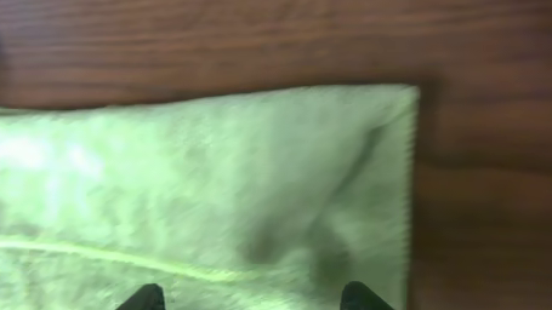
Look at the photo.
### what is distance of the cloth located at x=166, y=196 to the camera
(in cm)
16.5 cm

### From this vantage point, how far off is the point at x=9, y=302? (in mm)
179 mm

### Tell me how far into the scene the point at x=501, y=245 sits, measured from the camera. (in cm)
14.4 cm

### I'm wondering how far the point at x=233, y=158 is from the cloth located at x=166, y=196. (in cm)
3.4 cm

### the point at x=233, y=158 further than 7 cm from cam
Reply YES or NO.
YES

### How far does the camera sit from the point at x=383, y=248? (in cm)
14.8 cm

